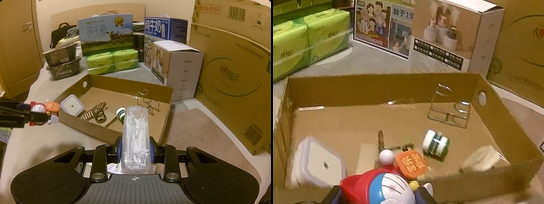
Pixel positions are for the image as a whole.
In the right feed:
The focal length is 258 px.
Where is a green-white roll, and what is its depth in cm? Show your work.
Pixel: (436, 143)
Opposite edges: (423, 140), (448, 150)
Size in pixels = sqrt((448 - 423)**2 + (150 - 140)**2) = 27 px
Actual size ~ 3.8 cm
Depth = focal length * actual size / size in pixels = 258 * 3.8 / 27 = 36.3 cm
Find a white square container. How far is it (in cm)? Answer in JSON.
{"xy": [318, 164], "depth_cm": 27.8}
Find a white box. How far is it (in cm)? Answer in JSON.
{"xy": [456, 31], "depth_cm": 40.7}
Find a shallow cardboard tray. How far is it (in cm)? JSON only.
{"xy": [508, 124], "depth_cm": 36.3}
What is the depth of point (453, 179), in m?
0.26
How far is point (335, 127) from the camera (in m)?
0.40
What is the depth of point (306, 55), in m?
0.52
